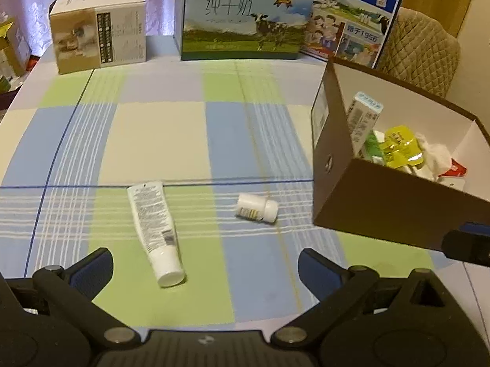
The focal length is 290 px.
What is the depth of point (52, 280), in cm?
8.1
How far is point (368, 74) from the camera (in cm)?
40.9
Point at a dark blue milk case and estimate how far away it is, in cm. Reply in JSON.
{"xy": [351, 9], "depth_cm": 52.0}
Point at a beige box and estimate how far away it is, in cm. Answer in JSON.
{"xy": [99, 35], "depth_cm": 47.7}
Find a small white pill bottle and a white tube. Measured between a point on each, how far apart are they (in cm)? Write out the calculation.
Small white pill bottle: pixel (256, 207), depth ≈ 32.9 cm
White tube: pixel (156, 230), depth ≈ 30.6 cm
Gap across the image ≈ 11.2 cm
Depth gap = 32.9 − 30.6 = 2.3 cm
Straight-line distance = √(gap across the image² + depth gap²) = √(11.2² + 2.3²) = 11.4 cm
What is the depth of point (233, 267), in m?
0.303
